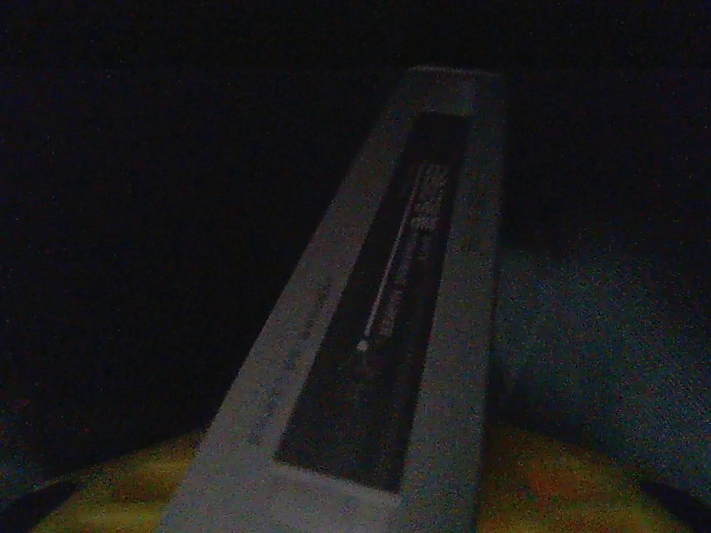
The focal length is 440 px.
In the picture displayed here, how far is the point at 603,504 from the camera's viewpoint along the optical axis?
2.38 inches

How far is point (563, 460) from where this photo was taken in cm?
7.1

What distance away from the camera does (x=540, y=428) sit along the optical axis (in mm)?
229

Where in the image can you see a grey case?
(388, 333)

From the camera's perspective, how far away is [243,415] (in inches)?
2.35

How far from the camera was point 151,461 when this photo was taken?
2.82 inches
